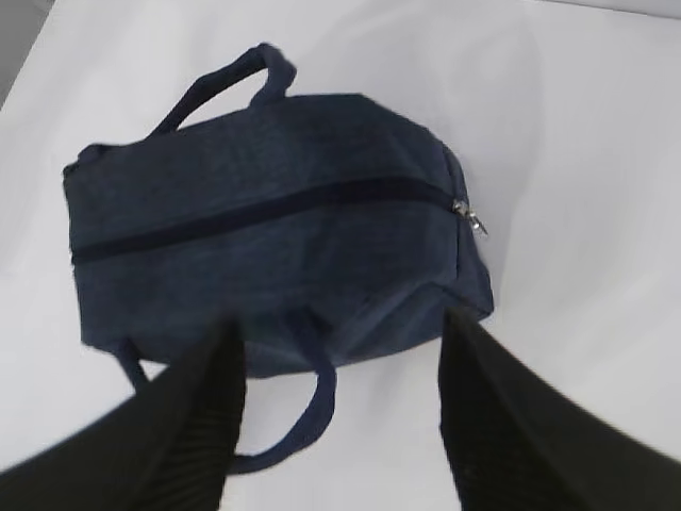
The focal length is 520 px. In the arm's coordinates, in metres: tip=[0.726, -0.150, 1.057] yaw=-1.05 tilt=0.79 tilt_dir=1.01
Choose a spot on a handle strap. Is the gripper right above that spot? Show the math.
Handle strap: pixel (261, 58)
Spot straight below the gripper: (499, 359)
Error right in the picture ≈ -0.098 m
Error up in the picture ≈ 0.169 m
Picture right, in the arm's axes = (cos(yaw), sin(yaw)) = (cos(-1.05), sin(-1.05)) = (0.498, -0.867)
Picture up, in the arm's axes = (-sin(yaw), cos(yaw)) = (0.867, 0.498)
Move = error right × picture right + error up × picture up = -0.098 × (0.498, -0.867) + 0.169 × (0.867, 0.498) = (0.098, 0.169) m
Goal = tip + move = (0.726, -0.150) + (0.098, 0.169) = (0.824, 0.019) m
Distance to move = √(0.098² + 0.169²) = 0.195 m
Lined up (within 0.02 m)? 0.195 ≥ 0.02, so no
